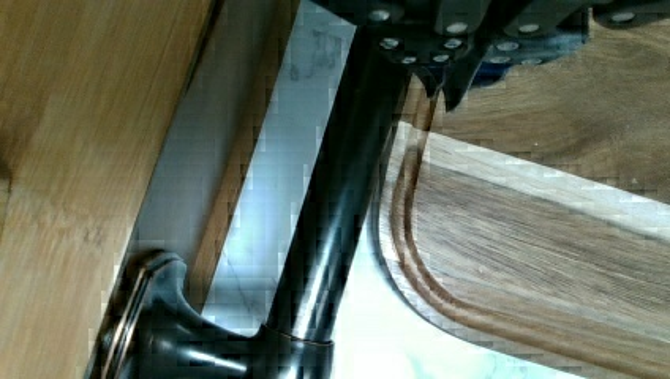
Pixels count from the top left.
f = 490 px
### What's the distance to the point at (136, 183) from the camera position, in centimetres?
Maybe 10.6 centimetres.

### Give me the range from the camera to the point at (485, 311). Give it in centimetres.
Approximately 22.5 centimetres.

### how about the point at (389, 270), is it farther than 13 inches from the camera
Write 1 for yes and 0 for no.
0

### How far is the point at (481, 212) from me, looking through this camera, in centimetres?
Around 22.9 centimetres.

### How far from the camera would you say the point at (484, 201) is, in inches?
The point at (484, 201) sits about 9.0 inches away.

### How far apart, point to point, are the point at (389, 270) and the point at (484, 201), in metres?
Roughly 0.055 metres.

